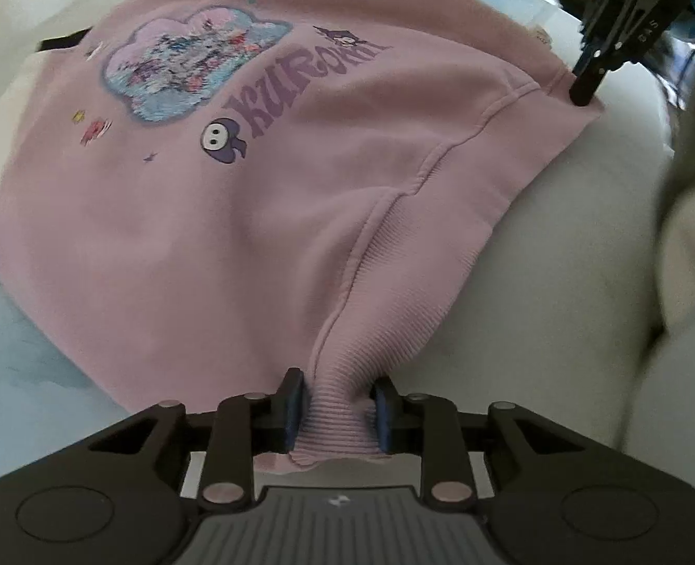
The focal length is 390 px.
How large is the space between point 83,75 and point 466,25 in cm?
29.0

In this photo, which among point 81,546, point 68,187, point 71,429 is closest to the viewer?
point 81,546

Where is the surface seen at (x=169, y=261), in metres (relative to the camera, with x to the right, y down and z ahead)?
(-0.073, -0.009, 0.149)

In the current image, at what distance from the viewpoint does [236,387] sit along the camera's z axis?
13.7 cm

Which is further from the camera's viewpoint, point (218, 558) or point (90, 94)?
point (90, 94)

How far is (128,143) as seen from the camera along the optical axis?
18.5cm

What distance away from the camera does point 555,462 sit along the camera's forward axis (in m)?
0.061

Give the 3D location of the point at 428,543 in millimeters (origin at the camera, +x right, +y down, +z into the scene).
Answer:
(12, 38, 47)

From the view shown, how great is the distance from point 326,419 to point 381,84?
0.563 ft

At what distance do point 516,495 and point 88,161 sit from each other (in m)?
0.247

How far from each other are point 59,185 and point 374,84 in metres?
0.192

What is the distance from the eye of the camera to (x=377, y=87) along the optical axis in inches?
7.63

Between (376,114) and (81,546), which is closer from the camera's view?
(81,546)

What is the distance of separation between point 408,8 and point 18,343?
330mm

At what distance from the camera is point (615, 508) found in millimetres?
46

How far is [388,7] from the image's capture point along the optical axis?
0.768ft

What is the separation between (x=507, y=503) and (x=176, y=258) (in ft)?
0.471

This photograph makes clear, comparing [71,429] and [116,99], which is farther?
[116,99]

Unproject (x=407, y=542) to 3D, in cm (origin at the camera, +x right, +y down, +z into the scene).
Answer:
(0.9, 3.8, 4.8)

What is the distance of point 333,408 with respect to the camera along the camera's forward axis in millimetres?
115

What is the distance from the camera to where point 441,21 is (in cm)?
23.4

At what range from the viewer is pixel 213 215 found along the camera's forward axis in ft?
0.505

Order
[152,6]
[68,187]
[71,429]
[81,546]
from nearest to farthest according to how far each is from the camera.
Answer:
[81,546]
[71,429]
[68,187]
[152,6]
